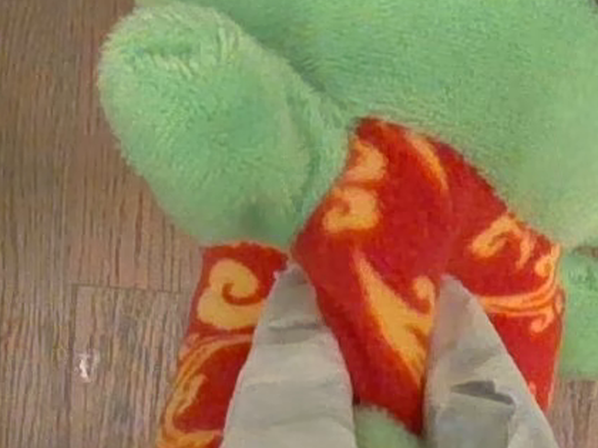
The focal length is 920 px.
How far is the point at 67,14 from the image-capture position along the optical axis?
55.3cm

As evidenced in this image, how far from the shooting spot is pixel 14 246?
0.55 m

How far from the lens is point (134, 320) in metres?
0.56

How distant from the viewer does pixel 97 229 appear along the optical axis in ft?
1.82

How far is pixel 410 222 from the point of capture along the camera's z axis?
0.426ft
